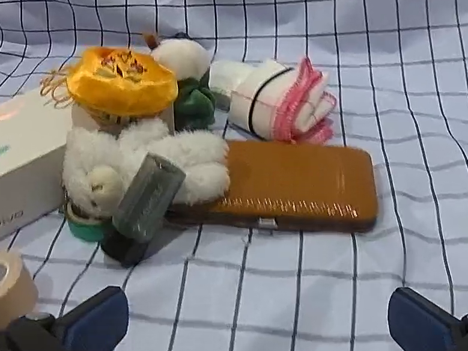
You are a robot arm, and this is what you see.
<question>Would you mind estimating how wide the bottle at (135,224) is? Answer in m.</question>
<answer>0.029 meters</answer>
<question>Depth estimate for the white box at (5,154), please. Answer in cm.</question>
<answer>28.0 centimeters</answer>
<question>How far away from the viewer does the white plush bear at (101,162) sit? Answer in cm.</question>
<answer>27.5 centimeters</answer>
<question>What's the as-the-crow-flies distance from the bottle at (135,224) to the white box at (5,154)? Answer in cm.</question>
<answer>11.7 centimeters</answer>
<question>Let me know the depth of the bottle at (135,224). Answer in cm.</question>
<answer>26.1 centimeters</answer>
